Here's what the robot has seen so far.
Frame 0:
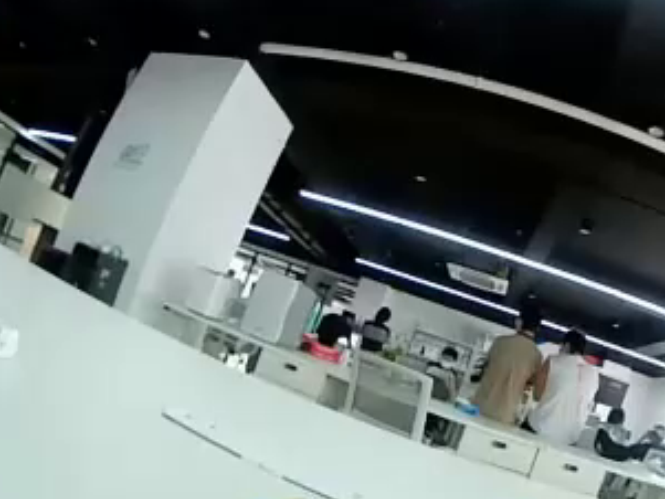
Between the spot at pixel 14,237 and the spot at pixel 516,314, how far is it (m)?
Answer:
Roughly 7.06 m in a straight line.
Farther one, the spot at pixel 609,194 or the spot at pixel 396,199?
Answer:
The spot at pixel 396,199 is further away.
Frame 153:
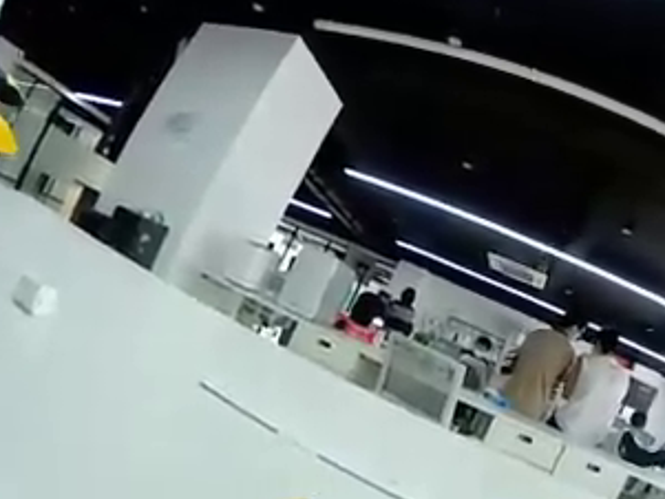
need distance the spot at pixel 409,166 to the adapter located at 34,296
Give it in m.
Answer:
About 4.55 m.
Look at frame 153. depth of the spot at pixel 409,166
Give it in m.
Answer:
4.78 m.
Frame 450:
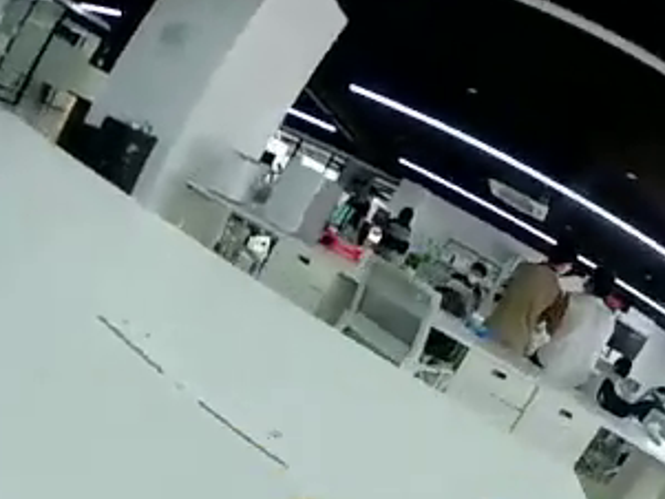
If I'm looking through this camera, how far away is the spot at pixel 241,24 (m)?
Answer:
It's about 2.93 m away.
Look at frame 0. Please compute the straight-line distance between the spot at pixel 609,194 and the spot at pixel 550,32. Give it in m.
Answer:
1.65 m or so.
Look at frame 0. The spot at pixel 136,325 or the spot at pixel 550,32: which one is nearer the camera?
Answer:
Pretty sure it's the spot at pixel 136,325.
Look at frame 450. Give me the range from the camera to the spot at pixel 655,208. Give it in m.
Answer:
It's roughly 3.69 m from the lens.
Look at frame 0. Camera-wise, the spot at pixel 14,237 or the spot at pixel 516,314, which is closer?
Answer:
The nearer one is the spot at pixel 516,314.
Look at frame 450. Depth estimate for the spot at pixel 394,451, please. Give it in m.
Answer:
0.58 m.
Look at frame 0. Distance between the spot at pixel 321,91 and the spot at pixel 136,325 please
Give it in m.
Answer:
About 2.90 m.
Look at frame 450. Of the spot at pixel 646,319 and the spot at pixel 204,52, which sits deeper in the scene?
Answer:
It's the spot at pixel 646,319.
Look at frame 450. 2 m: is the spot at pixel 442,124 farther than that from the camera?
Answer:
yes
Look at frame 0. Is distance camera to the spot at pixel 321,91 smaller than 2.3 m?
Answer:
no
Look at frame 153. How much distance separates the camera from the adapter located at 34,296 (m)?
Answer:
It's roughly 0.46 m from the lens.
